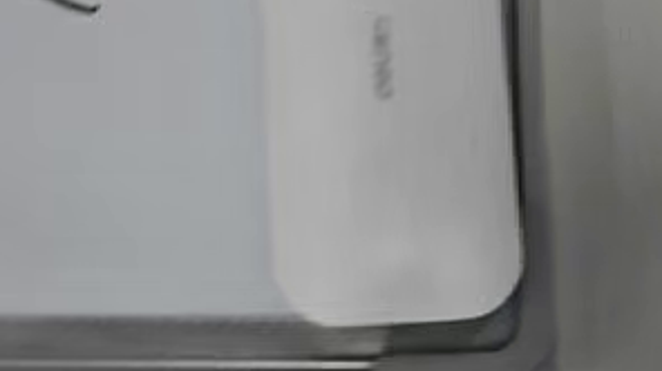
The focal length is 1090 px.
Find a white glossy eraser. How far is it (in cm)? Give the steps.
Location: (388, 86)
Edge pixels: (266, 92), (505, 79)
Span in pixels = sqrt((505 - 266)^2 + (92 - 79)^2) = 239 px
Real span ≈ 6.2 cm
Depth = focal length * real span / span in pixels = 1090 * 6.2 / 239 = 28.3 cm
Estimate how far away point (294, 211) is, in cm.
27.5
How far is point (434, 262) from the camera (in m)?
0.270
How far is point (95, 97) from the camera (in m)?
0.310
